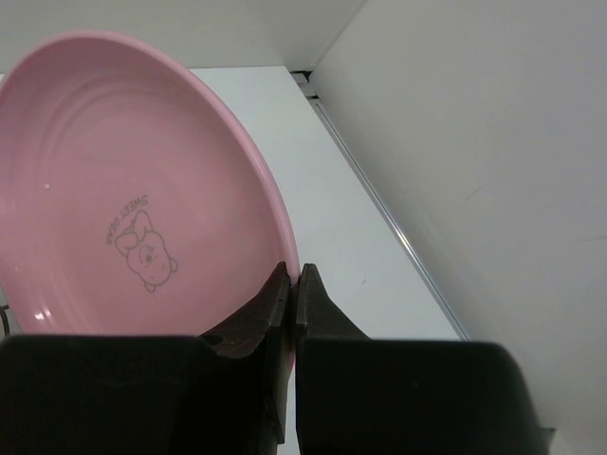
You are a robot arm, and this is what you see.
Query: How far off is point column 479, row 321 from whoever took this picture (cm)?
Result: Roughly 63.2 centimetres.
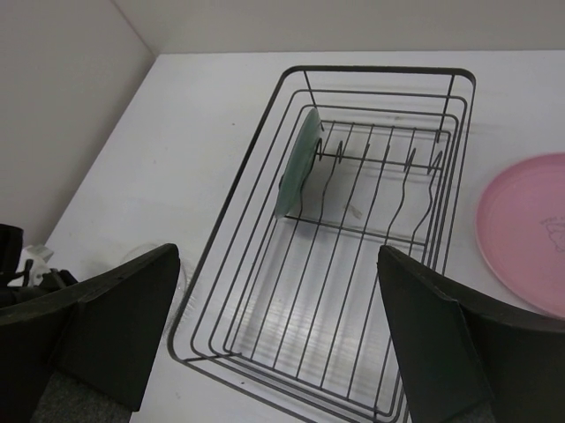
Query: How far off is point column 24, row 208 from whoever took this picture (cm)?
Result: Roughly 62.7 centimetres.
